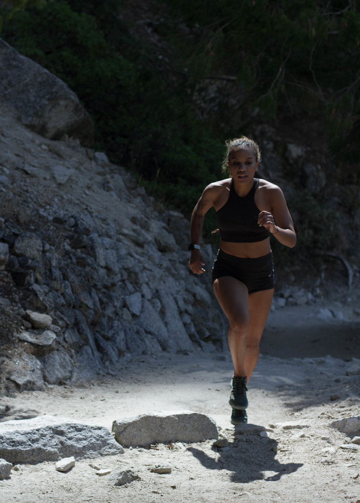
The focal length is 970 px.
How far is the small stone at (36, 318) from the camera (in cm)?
931.2
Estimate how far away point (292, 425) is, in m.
6.395
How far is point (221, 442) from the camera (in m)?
5.723
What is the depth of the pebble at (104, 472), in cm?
479.7
